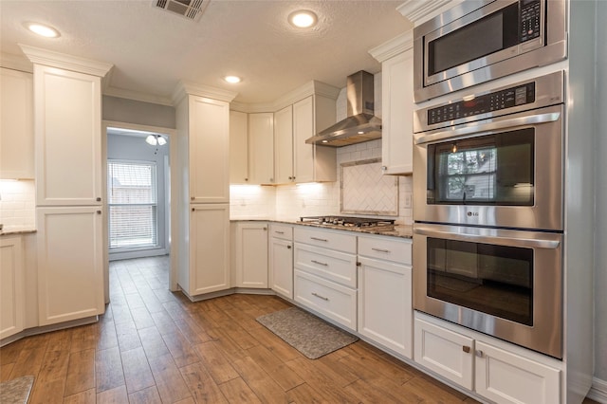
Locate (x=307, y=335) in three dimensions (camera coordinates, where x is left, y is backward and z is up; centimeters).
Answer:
(-4, -266, -115)

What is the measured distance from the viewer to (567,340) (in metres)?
1.42

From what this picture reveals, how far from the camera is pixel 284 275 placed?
346cm

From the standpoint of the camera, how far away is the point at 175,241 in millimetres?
3951

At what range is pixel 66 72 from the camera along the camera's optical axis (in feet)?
9.26

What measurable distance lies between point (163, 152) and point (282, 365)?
5806 millimetres

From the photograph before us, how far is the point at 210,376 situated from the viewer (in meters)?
2.07

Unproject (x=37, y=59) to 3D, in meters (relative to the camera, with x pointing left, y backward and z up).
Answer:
(2.32, -2.68, 1.25)

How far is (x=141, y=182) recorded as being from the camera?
6469mm

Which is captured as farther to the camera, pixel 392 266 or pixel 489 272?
pixel 392 266

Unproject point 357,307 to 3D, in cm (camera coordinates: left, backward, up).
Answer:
(-43, -249, -86)

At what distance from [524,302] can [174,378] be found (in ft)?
7.03

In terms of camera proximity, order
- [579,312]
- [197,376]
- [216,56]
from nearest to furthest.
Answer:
[579,312], [197,376], [216,56]

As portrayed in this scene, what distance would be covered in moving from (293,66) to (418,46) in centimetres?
138

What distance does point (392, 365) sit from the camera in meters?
2.18

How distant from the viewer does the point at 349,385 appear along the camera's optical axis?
6.45ft

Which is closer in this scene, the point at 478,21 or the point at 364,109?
the point at 478,21

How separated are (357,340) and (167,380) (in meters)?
1.44

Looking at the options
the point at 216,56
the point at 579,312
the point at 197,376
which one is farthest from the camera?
the point at 216,56

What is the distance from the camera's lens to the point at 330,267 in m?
2.78

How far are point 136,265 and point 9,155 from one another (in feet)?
10.6

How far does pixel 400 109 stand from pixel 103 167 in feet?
10.7
